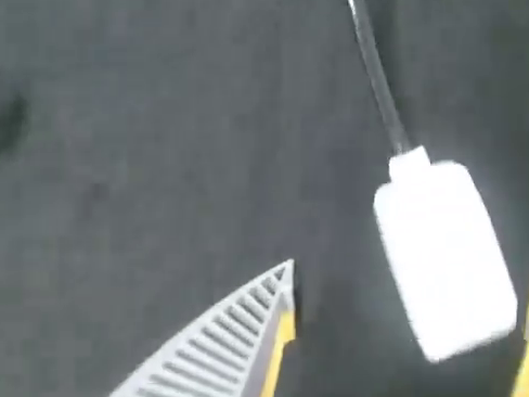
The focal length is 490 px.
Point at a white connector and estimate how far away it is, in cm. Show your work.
Location: (447, 263)
Edges: (408, 152), (476, 345)
Apparent size = √((476 − 408)² + (345 − 152)²) = 205 px
Actual size ≈ 6.1 cm
Depth = focal length × actual size ÷ apparent size = 490 × 6.1 ÷ 205 = 14.6 cm
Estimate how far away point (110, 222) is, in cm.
15.0
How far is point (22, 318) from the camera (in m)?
0.154
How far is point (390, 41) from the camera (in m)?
0.145
